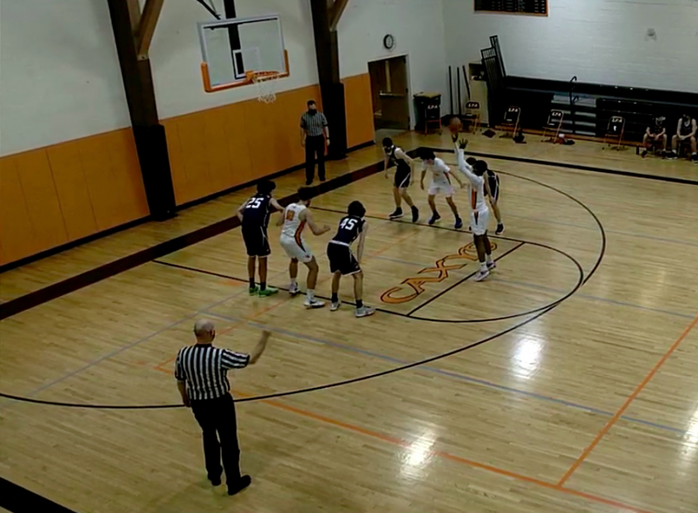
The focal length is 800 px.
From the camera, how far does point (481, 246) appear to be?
35.5 ft

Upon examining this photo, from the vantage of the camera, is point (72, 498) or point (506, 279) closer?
point (72, 498)

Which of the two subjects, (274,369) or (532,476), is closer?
(532,476)

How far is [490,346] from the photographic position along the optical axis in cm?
912

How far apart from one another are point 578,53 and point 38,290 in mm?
13326

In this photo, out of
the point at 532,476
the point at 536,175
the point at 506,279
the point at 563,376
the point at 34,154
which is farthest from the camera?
the point at 536,175

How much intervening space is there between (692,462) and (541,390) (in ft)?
5.52

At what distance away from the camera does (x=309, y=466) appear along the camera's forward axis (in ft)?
23.5

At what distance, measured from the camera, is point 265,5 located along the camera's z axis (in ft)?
53.5

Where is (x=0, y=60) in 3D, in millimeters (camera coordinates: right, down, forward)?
(-5387, -3020, 12375)

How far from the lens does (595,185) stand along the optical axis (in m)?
15.1

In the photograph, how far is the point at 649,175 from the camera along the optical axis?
15570 millimetres

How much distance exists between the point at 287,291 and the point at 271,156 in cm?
660

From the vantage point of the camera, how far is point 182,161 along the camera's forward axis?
50.5 feet

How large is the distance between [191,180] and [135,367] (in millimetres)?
6854

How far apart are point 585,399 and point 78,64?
32.8 feet

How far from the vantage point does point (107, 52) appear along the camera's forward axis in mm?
13867

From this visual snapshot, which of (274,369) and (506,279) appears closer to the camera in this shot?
(274,369)

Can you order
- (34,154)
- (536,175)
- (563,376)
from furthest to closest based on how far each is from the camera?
1. (536,175)
2. (34,154)
3. (563,376)

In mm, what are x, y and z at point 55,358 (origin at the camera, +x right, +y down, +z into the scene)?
(-3571, 1245, 9742)

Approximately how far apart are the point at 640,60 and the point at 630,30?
698mm

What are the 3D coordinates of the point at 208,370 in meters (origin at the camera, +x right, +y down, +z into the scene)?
(-1.10, 0.89, 6.25)

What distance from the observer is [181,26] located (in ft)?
49.0
